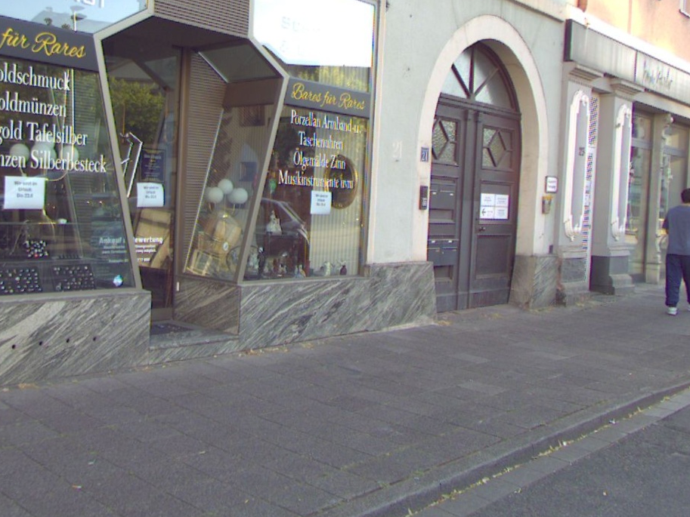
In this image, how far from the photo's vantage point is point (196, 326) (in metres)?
6.37

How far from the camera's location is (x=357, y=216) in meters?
7.87

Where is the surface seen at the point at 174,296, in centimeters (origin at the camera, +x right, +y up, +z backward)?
(-160, -36, -694)

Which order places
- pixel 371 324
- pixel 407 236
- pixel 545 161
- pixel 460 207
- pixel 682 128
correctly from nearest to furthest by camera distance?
1. pixel 371 324
2. pixel 407 236
3. pixel 460 207
4. pixel 545 161
5. pixel 682 128

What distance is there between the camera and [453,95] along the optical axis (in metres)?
9.20

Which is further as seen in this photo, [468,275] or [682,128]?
[682,128]

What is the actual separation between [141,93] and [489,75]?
16.9 feet

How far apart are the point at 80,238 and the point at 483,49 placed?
624 cm

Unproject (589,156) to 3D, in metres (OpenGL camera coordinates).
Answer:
(3.39, 1.41, -11.45)

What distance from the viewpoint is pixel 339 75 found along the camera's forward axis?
26.0 ft

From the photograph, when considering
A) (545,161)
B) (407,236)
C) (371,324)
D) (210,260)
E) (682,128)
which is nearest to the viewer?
(210,260)

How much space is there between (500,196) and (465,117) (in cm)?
133

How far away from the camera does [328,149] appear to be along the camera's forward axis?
26.4 ft

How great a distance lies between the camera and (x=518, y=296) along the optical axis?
423 inches

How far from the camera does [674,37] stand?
46.7 ft

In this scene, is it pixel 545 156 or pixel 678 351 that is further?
pixel 545 156

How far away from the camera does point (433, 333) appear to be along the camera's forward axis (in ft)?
25.9

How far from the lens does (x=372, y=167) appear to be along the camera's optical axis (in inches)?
303

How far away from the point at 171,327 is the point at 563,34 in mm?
7215

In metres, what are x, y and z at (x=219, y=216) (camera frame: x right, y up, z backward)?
(-1.26, 0.41, -7.42)

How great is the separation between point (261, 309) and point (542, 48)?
5.98 m

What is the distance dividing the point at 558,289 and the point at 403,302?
3.70 metres
